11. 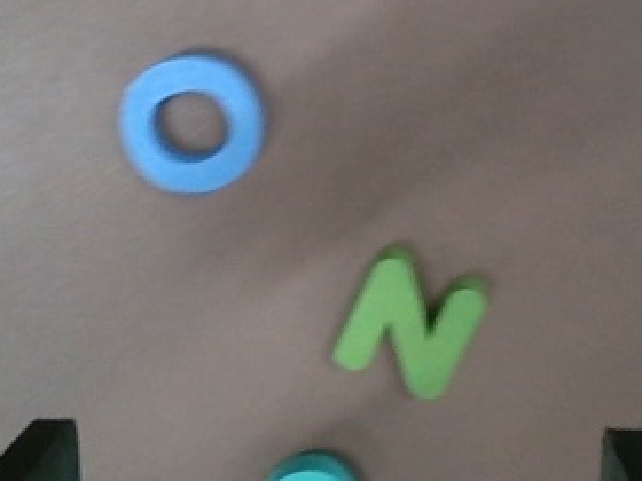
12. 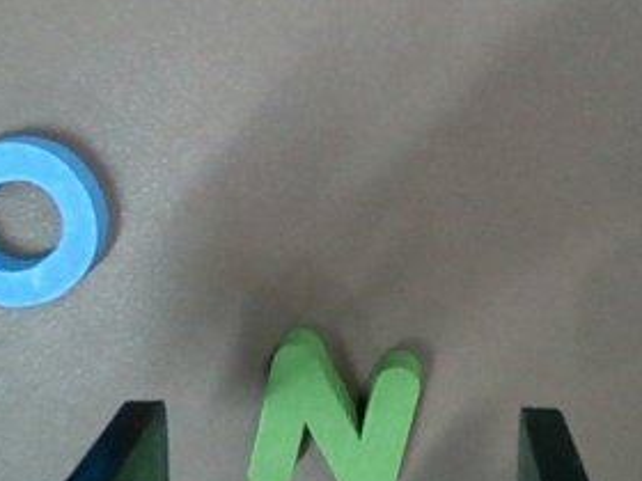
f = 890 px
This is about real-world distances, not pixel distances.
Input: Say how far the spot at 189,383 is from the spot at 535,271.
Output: They're about 0.074 meters apart.
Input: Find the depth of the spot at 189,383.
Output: About 0.189 meters.
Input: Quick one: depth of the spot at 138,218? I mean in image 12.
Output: The depth is 0.180 meters.
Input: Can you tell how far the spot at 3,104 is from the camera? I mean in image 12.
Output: It's 0.176 meters away.
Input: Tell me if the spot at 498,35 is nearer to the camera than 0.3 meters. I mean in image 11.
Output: yes
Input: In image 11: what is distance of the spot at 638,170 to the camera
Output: Roughly 0.216 meters.
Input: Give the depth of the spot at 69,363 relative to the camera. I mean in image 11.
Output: The camera is 0.237 meters from the spot at 69,363.
